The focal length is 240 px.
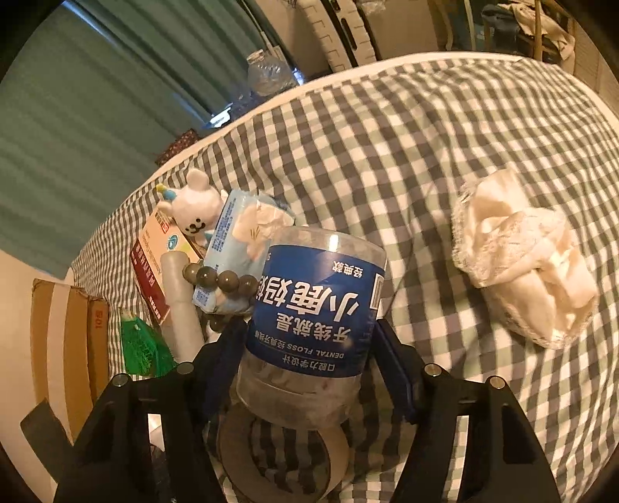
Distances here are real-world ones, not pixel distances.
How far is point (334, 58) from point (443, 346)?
1.467 m

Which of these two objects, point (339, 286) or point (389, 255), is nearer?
point (339, 286)

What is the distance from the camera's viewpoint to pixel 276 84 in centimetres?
102.8

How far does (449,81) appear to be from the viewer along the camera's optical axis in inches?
5.40

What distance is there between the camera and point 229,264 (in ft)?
0.462

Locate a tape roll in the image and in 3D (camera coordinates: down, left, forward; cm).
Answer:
(279, 460), at (14.4, 2.2, 12.4)

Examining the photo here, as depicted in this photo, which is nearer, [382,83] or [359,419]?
[359,419]

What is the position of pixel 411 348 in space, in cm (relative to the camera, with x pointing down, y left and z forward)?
(3.7, -4.2, 8.7)

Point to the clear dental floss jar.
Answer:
(309, 329)

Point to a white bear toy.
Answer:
(195, 211)

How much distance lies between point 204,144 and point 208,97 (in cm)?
183.8

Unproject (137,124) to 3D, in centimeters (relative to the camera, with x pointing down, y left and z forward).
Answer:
(-88.4, 112.9, 107.0)

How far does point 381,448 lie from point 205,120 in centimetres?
224.3

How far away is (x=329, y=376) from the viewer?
0.091m

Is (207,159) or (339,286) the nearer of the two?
(339,286)

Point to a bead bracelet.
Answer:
(220,279)

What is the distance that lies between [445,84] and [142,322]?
0.330 meters

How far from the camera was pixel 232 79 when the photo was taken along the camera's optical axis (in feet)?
4.603

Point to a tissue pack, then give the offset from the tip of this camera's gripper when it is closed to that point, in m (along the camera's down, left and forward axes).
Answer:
[240,236], offset (-0.051, 0.043, 0.013)

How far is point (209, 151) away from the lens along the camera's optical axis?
0.231 meters

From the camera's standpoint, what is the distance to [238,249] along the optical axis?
143 millimetres

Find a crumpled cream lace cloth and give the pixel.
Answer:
(522, 259)

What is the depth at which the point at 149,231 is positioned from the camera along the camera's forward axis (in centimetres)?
21.0
